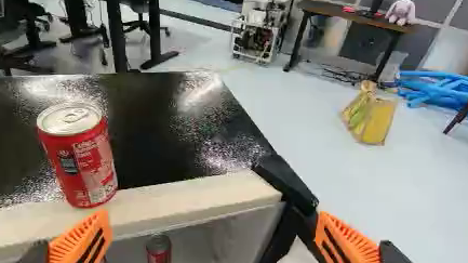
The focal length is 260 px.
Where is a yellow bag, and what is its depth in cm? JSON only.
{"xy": [368, 117], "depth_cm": 190.5}
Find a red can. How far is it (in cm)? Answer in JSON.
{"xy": [71, 129], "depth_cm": 23.4}
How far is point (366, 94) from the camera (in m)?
2.002
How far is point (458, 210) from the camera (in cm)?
150.7
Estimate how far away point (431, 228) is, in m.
1.373
